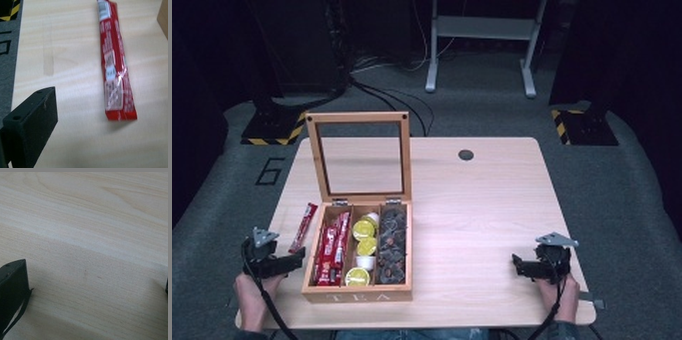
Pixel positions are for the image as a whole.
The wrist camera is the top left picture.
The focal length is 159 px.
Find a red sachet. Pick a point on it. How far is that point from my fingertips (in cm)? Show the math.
Where the fingertips would meet: at (118, 98), depth ≈ 11.4 cm
Red sachet: at (115, 69), depth ≈ 13.6 cm
Forward = object depth - fingertip depth = 13.6 - 11.4 = 2.2 cm
Right of the fingertips ≈ -0.1 cm
Down from the fingertips ≈ -2.4 cm
Straight-line distance = √(forward² + right² + down²) = √(2.2² + (-0.1)² + (-2.4)²) = 3.3 cm
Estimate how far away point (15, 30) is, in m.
1.023
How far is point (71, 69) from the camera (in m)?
0.150
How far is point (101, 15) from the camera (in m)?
0.173
